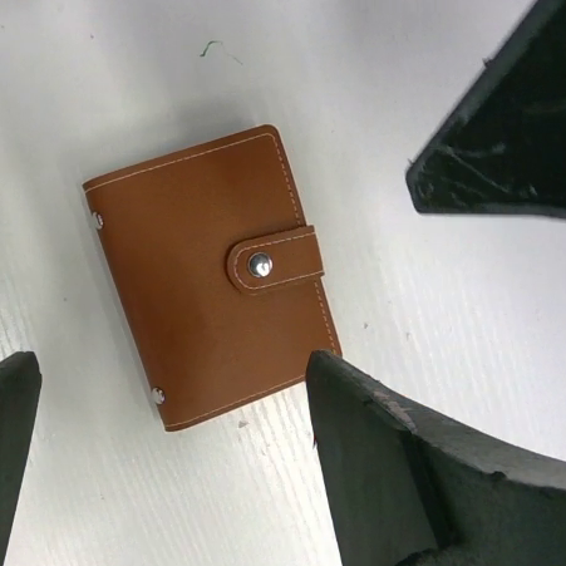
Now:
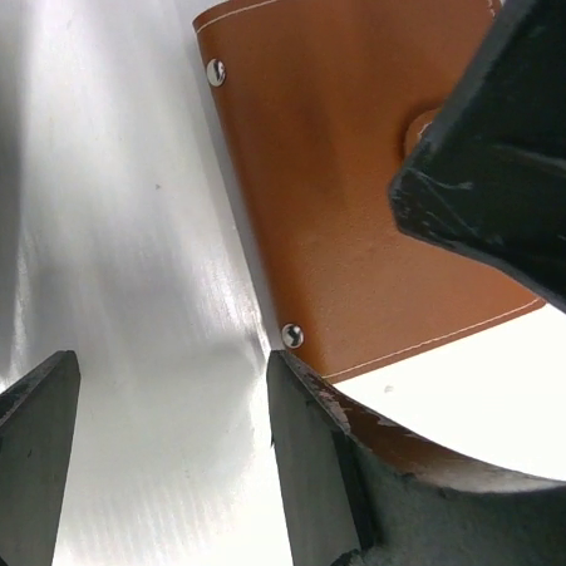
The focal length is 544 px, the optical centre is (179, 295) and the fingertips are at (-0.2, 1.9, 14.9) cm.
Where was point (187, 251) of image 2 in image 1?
[87, 343]
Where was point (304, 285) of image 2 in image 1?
[165, 360]
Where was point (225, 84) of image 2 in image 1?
[105, 228]
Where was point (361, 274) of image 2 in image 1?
[204, 351]
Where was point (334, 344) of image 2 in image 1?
[186, 400]
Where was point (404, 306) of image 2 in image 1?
[235, 371]
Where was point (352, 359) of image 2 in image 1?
[198, 410]
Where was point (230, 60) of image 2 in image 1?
[110, 211]
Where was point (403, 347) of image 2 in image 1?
[237, 398]
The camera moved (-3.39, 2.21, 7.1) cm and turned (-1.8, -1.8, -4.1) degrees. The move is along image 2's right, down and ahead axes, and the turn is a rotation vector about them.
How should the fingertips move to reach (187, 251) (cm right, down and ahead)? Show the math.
Match in image 1: (87, 343)
Lens distortion: small
With the camera's turn undone = (87, 343) rotated by (1.8, 1.8, 4.1) degrees = (102, 320)
Shift in x = 102 - 187 = -85 px
Pixels from centre = 102 - 179 = -77 px
Depth = (focal length * move right - pixels from centre * move ahead) / shift = (544 * (-3.39) - (-77) * 7.1) / (-85) = (-1844.16 - (-546.7)) / (-85) = -1297.46 / (-85) = 15.3 cm
Right of the camera = (x - centre x) * depth / focal length = (187 - 179) * 15.3 / 544 = 0.2 cm
Down from the camera = (y - centre y) * depth / focal length = (251 - 295) * 15.3 / 544 = -1.2 cm
Offset = (right, down, depth) - fingertips = (0.2, -1.2, 15.3) - (-0.2, 1.9, 14.9) = (0.4, -3.1, 0.4) cm
Between the fingers? no
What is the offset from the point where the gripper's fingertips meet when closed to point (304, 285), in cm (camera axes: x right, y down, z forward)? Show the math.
Match in image 1: (165, 360)
Lens distortion: small
With the camera's turn undone = (165, 360) rotated by (1.8, 1.8, 4.1) degrees = (178, 342)
Shift in x = 178 - 304 = -126 px
Pixels from centre = 178 - 179 = -1 px
Depth = (focal length * move right - pixels from centre * move ahead) / shift = (544 * (-3.39) - (-1) * 7.1) / (-126) = (-1844.16 - (-7.1)) / (-126) = -1837.06 / (-126) = 14.6 cm
Right of the camera = (x - centre x) * depth / focal length = (304 - 179) * 14.6 / 544 = 3.4 cm
Down from the camera = (y - centre y) * depth / focal length = (285 - 295) * 14.6 / 544 = -0.3 cm
Offset = (right, down, depth) - fingertips = (3.4, -0.3, 14.6) - (-0.2, 1.9, 14.9) = (3.6, -2.2, -0.3) cm
Between the fingers? maybe
